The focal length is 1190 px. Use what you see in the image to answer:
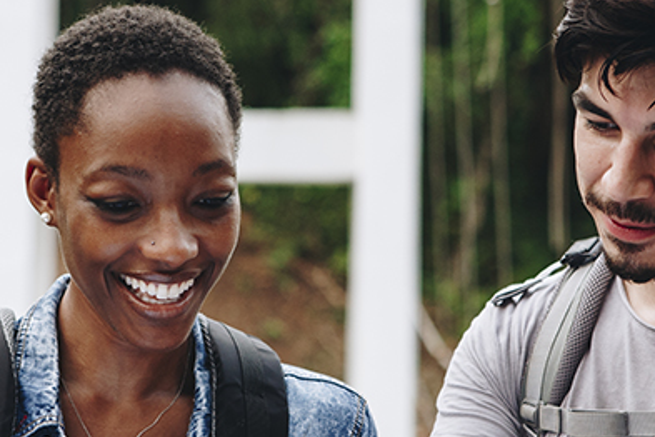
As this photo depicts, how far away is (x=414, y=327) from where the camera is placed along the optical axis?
13.3 feet

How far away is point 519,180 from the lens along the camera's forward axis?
385 inches

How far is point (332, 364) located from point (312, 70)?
253 centimetres

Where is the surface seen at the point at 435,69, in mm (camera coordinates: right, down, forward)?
(777, -1074, 8760)

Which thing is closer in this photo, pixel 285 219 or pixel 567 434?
pixel 567 434

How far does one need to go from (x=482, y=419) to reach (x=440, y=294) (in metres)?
8.54

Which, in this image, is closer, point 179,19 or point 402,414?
point 179,19

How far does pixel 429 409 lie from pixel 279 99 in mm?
3999

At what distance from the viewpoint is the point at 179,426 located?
3.46 ft

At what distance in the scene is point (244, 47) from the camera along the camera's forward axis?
10399 mm

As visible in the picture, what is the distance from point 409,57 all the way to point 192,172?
3073 mm

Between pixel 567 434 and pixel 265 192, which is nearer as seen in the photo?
pixel 567 434

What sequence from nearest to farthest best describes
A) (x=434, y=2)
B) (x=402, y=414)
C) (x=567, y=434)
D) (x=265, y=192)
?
(x=567, y=434) → (x=402, y=414) → (x=434, y=2) → (x=265, y=192)

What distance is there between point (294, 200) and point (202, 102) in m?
10.2

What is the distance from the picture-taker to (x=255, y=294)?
35.4 feet

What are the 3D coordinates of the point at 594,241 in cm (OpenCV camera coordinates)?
(25, 2, 113)

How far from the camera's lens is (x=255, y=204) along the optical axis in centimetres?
1132

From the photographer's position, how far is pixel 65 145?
3.36 feet

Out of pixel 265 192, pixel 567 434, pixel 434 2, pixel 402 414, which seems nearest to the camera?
pixel 567 434

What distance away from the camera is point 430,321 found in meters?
9.77

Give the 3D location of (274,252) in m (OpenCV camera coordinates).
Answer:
(-0.49, 0.31, 10.92)

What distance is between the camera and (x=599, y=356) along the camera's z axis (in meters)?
1.05

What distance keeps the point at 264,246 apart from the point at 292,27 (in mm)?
2064
